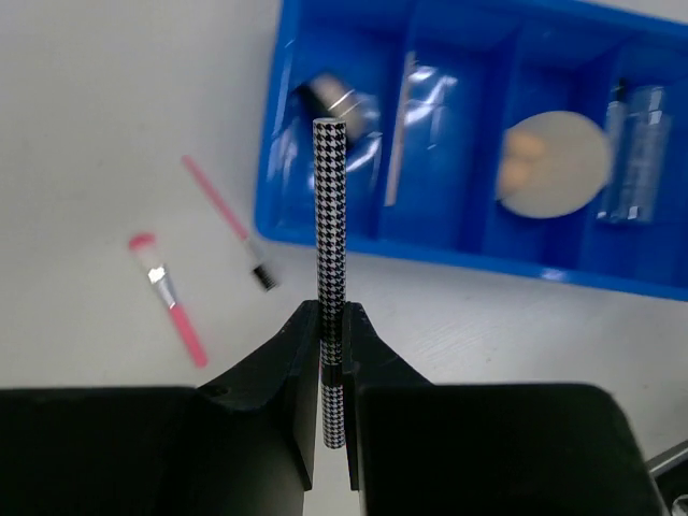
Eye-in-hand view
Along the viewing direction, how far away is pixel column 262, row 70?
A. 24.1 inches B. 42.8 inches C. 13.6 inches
C.
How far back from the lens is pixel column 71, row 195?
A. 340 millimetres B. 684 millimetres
A.
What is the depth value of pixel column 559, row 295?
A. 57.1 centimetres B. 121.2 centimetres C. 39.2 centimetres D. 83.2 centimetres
C.
